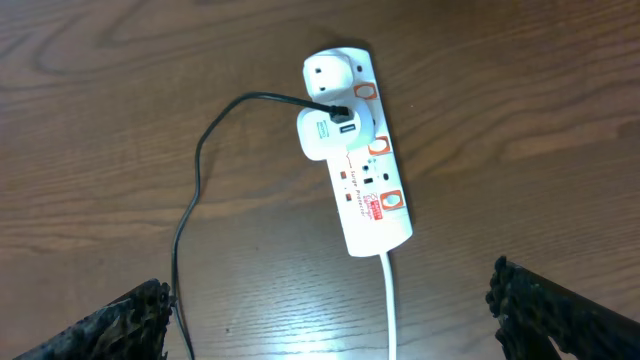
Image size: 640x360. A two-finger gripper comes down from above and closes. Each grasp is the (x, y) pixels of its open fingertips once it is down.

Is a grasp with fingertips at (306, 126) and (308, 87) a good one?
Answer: Yes

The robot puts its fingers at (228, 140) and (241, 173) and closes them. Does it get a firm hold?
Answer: No

